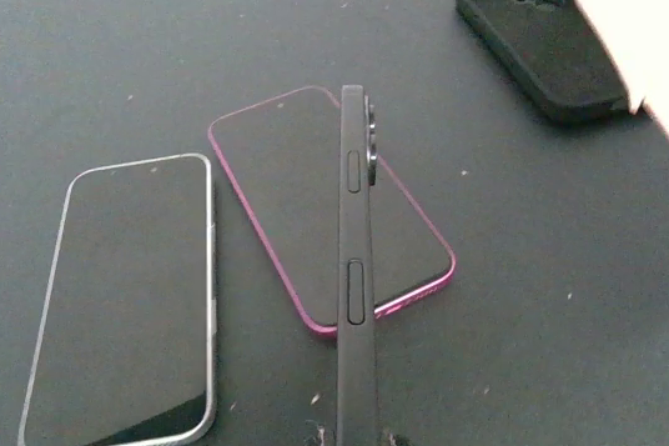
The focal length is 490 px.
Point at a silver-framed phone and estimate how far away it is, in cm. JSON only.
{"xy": [122, 309], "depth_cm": 20.4}
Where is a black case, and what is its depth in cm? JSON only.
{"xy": [541, 53], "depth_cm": 30.0}
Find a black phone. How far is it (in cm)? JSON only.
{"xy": [355, 240], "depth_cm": 10.5}
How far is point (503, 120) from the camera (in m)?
0.271
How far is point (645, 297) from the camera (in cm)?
20.7
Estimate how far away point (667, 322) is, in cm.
20.0
